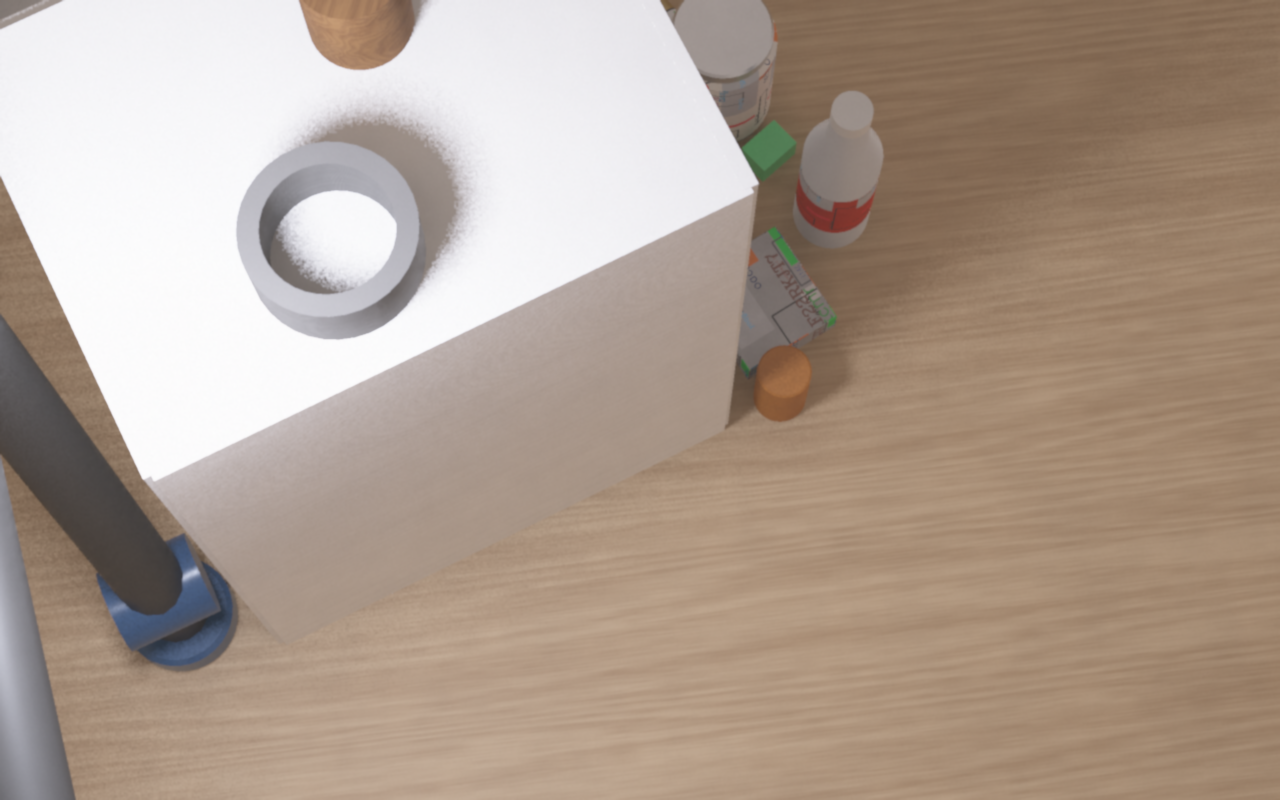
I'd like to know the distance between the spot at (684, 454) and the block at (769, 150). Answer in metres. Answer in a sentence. The spot at (684, 454) and the block at (769, 150) sit about 0.25 meters from each other.
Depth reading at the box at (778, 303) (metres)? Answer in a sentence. From where the picture was taken, the box at (778, 303) is about 2.10 meters away.
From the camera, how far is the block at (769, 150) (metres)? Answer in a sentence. The camera depth at the block at (769, 150) is 2.13 meters.
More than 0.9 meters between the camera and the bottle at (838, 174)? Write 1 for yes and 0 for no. 1
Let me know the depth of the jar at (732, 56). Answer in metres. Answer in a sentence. The distance between the lens and the jar at (732, 56) is 2.02 meters.
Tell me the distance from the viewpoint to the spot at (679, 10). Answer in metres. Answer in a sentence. The range from the camera to the spot at (679, 10) is 2.03 meters.
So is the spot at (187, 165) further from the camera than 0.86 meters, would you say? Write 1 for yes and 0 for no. 1
